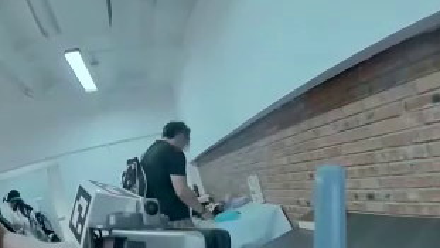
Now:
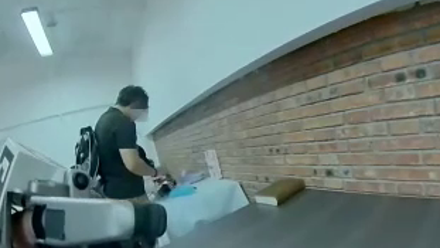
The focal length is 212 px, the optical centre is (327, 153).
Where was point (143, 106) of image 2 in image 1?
[186, 139]
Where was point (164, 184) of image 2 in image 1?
[216, 210]
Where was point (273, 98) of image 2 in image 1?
[311, 125]
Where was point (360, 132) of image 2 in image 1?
[399, 155]
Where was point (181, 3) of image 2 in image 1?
[216, 39]
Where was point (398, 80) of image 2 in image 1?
[434, 100]
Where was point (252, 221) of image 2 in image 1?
[295, 246]
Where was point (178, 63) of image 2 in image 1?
[218, 95]
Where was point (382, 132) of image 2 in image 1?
[422, 154]
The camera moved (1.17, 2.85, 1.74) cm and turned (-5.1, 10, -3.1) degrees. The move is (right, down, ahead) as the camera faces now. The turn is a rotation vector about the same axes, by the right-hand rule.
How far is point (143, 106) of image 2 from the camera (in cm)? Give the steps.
Match in image 1: (186, 139)
Lens distortion: too large to triangulate
Depth ≈ 127.8 cm
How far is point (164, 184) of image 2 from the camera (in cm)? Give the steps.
Match in image 1: (216, 210)
Lens distortion: too large to triangulate
Depth ≈ 139.3 cm
